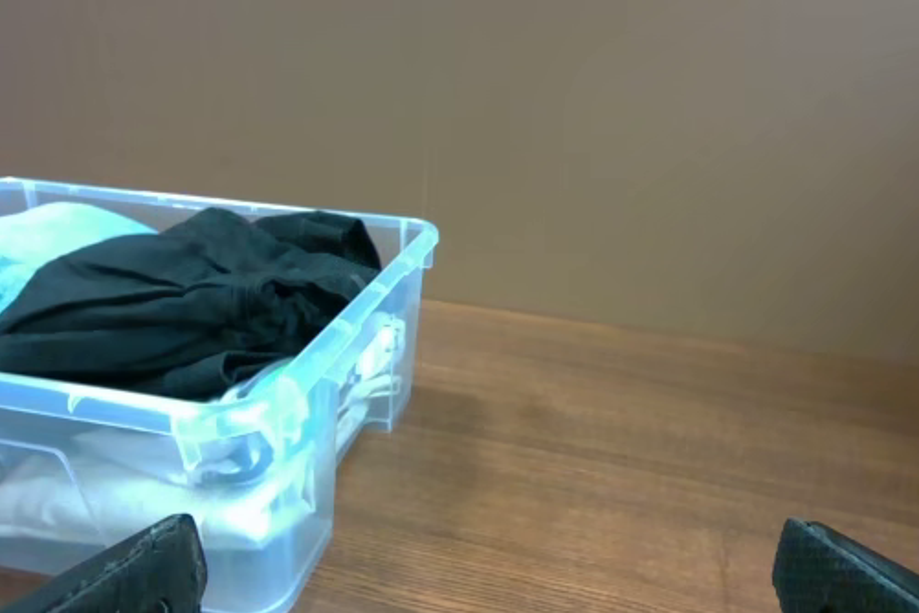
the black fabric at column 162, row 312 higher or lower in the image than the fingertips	higher
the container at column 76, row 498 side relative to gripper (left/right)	left
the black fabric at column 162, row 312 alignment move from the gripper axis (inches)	left: 6.5 / down: 1.6
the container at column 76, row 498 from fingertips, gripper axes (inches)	left: 7.2 / down: 3.9 / forward: 4.9
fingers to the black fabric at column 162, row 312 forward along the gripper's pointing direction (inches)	7.4
